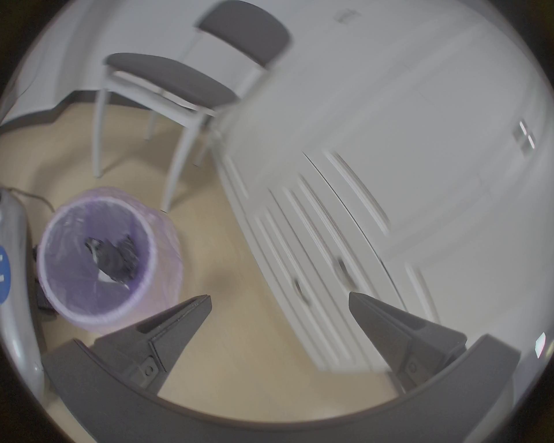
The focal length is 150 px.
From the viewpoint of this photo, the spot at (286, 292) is 54 cm away.
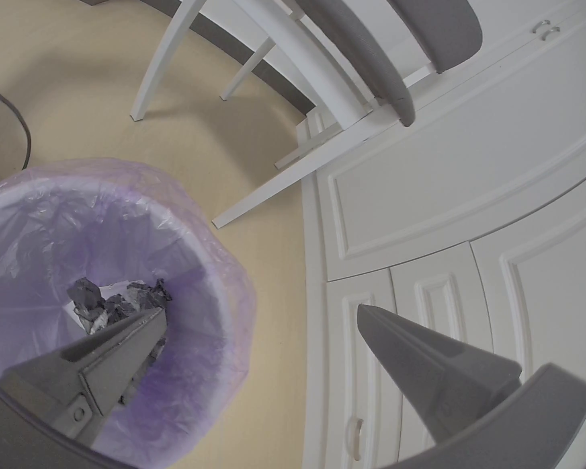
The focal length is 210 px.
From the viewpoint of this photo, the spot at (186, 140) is 46 cm away.
